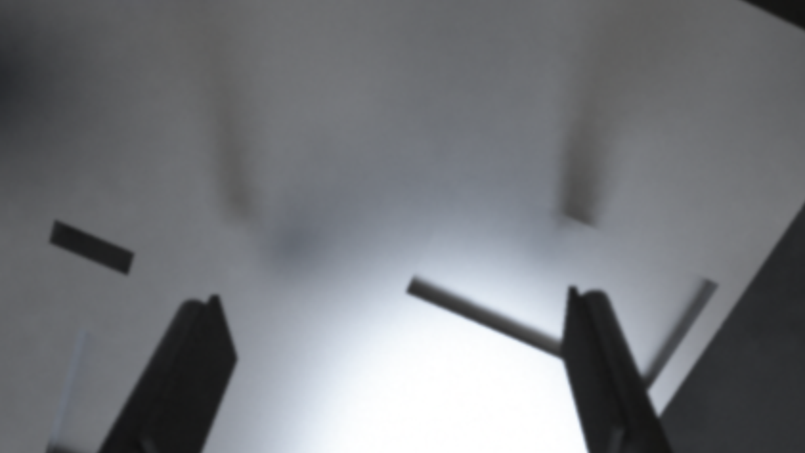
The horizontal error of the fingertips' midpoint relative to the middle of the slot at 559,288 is 0.038 m.
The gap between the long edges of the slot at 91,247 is 0.007 m.
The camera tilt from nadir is 20°.
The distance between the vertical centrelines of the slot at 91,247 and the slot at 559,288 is 0.120 m.
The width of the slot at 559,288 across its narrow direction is 0.036 m.
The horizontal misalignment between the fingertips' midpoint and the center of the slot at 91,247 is 0.082 m.
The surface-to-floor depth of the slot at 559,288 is 0.004 m.
